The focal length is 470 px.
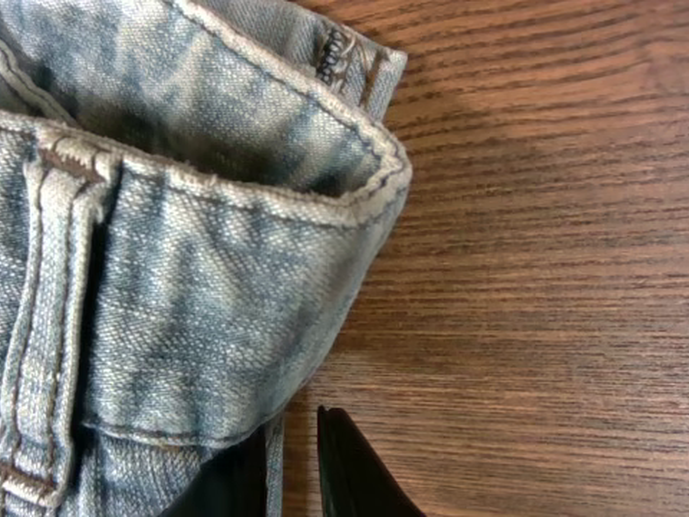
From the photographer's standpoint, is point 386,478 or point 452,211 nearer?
point 386,478

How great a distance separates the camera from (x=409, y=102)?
3.83 inches

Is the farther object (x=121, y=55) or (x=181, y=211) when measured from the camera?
(x=121, y=55)

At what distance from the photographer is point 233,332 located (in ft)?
0.271

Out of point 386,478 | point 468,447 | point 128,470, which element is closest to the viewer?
point 386,478

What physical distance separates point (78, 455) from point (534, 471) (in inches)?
3.95

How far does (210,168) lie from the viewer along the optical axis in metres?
0.107

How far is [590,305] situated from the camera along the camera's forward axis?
102 mm

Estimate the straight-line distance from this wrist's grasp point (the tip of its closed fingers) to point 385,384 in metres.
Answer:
0.027

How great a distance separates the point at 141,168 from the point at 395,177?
1.83 inches

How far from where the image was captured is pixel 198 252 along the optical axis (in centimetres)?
7.8

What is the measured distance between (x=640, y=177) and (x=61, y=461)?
0.125 metres

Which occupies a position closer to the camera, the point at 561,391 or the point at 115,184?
the point at 115,184

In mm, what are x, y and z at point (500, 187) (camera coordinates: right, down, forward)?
(32, -15, 99)

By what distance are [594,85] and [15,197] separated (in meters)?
0.112

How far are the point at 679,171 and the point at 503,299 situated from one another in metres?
0.040

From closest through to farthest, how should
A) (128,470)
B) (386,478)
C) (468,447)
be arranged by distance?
(386,478) → (128,470) → (468,447)

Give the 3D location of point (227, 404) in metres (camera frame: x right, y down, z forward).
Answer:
(-0.022, 0.028, 0.087)

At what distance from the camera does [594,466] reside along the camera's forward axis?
0.360ft

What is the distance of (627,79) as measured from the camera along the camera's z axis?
0.298 feet

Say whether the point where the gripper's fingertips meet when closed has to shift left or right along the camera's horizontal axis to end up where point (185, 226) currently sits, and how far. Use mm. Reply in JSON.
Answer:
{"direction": "left", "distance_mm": 18}

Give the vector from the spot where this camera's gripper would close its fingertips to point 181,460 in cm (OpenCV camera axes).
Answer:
(-2.3, 0.5, -0.7)

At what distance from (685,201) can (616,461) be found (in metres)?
0.058

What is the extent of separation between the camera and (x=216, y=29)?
96 millimetres

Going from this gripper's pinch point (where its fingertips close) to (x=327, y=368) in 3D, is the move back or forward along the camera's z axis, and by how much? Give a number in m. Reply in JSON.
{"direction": "forward", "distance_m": 0.020}

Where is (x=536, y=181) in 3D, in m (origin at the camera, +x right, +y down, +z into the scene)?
(0.038, -0.016, 0.097)

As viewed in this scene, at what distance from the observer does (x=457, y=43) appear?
0.307 ft
